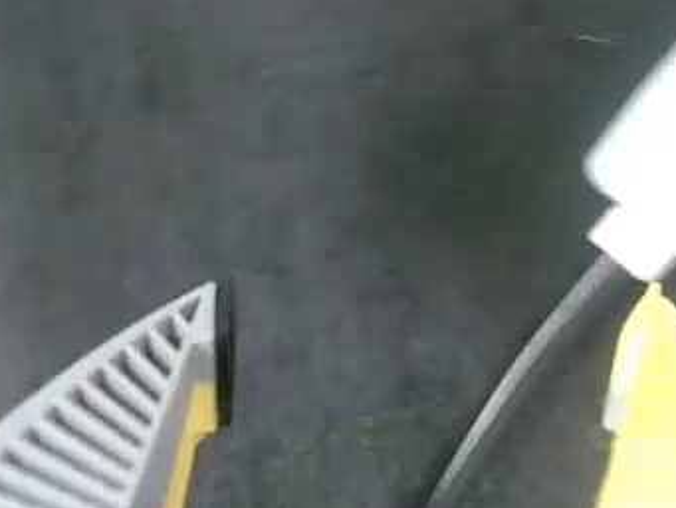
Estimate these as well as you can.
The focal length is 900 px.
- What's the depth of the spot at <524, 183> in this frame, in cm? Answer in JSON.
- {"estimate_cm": 16.4}
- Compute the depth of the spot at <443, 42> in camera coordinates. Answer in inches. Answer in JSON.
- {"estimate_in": 6.4}
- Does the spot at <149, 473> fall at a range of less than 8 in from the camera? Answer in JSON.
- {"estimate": true}
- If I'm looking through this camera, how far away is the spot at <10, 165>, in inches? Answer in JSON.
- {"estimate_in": 6.8}
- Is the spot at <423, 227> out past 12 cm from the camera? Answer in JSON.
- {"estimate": true}
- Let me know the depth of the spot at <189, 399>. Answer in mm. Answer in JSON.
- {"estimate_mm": 111}
